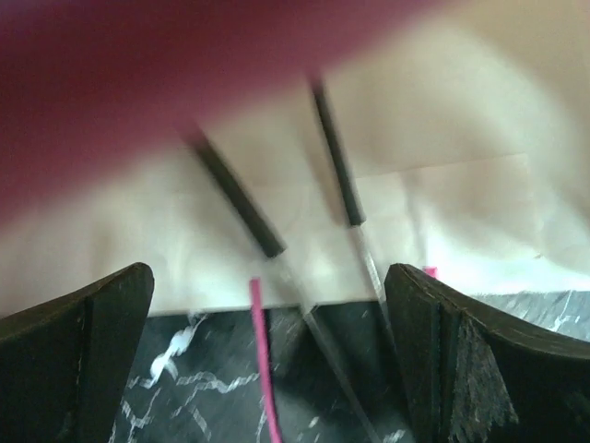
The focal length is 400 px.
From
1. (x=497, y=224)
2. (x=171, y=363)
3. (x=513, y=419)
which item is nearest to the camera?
(x=513, y=419)

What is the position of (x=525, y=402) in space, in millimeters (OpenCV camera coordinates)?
(38, 30, 65)

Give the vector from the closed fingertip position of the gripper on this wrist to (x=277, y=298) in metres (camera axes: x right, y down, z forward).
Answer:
(0.002, 0.016, 0.030)

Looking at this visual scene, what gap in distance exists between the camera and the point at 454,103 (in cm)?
17.1

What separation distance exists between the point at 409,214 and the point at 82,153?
0.545 feet

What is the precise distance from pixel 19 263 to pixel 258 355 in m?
0.137

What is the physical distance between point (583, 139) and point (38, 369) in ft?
0.644

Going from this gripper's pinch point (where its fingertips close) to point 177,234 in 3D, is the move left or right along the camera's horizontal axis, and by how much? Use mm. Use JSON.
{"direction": "left", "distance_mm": 46}

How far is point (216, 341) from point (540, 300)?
0.138 metres

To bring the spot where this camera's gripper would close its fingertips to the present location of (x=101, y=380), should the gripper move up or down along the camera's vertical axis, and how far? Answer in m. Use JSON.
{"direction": "down", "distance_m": 0.024}

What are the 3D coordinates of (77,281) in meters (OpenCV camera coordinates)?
(-0.110, 0.031, 0.199)

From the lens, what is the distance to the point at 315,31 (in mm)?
186

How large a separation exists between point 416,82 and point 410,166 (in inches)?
1.46

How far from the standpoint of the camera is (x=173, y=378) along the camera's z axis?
18.5 cm

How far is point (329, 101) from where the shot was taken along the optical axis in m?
0.182

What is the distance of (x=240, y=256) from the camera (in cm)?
18.4

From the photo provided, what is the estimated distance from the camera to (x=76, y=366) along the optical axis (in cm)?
9.2

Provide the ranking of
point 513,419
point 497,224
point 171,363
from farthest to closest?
point 171,363, point 497,224, point 513,419

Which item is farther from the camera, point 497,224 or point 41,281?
point 41,281

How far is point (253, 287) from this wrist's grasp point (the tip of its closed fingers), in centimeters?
3.6

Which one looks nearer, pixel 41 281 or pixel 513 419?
pixel 513 419

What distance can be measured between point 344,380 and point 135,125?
157 mm

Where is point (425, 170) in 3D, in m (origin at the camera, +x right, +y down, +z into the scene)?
(0.056, -0.022, 0.171)

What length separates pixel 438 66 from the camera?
0.174 meters

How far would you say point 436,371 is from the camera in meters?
0.101

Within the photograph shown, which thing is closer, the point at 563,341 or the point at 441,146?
the point at 563,341

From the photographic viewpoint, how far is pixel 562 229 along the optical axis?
159 mm
